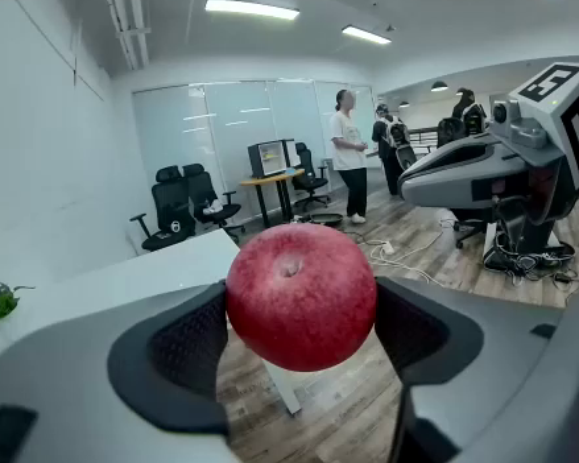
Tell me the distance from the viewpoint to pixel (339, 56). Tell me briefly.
Pixel (339, 56) is at a depth of 3.29 meters.
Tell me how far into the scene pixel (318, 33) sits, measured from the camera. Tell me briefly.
Seen from the camera, pixel (318, 33) lies at a depth of 2.78 meters.
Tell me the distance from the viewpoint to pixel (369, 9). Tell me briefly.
Relative to the camera, pixel (369, 9) sits at a depth of 2.10 meters.
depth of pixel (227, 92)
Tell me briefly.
Along the camera's viewing axis, pixel (227, 92) is 2.55 meters out.
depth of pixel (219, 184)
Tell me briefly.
The depth of pixel (219, 184) is 2.98 meters.
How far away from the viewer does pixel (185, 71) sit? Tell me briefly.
Along the camera's viewing axis, pixel (185, 71) is 2.14 meters out.
